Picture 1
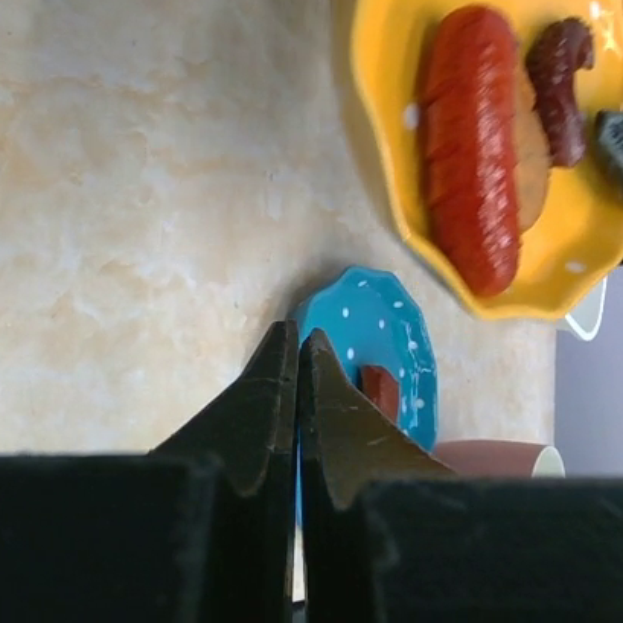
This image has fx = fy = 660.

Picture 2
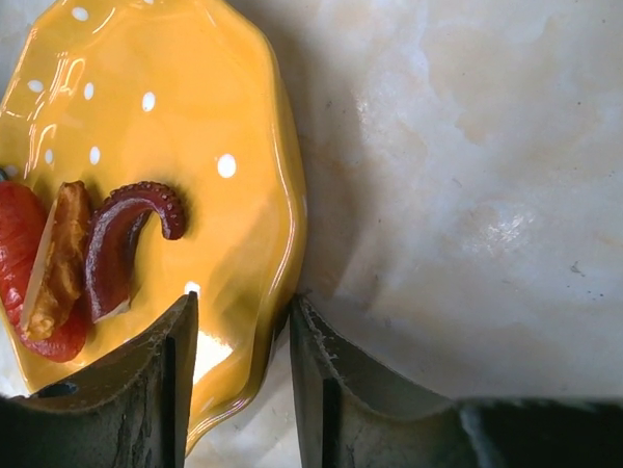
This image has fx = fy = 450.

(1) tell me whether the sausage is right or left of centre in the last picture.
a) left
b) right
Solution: a) left
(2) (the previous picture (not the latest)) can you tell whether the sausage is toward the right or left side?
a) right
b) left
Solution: a) right
